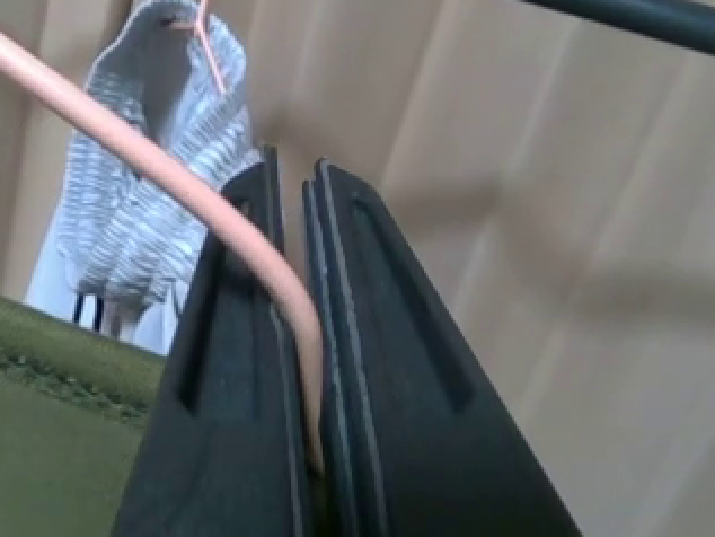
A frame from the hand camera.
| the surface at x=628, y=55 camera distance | 66.5 cm |
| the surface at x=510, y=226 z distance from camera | 74.2 cm |
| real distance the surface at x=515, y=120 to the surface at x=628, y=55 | 10.6 cm |
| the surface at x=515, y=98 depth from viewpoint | 68.8 cm |
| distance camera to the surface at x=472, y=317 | 78.5 cm |
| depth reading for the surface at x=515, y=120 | 69.6 cm |
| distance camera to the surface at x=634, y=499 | 83.1 cm |
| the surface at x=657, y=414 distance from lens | 79.4 cm |
